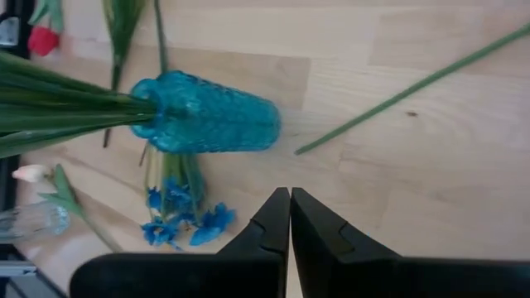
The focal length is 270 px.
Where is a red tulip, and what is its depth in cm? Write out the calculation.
Position in the image: (43, 41)
Opposite edges: (37, 53), (49, 29)
Size in the image = √((49 − 37)² + (53 − 29)²) = 27 px
True size ≈ 4.5 cm
Depth = focal length × true size ÷ size in the image = 270 × 4.5 ÷ 27 = 45.0 cm
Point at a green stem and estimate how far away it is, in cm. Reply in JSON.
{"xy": [341, 128], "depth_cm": 23.2}
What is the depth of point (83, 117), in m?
0.131
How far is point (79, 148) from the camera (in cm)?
42.3
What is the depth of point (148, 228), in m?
0.240
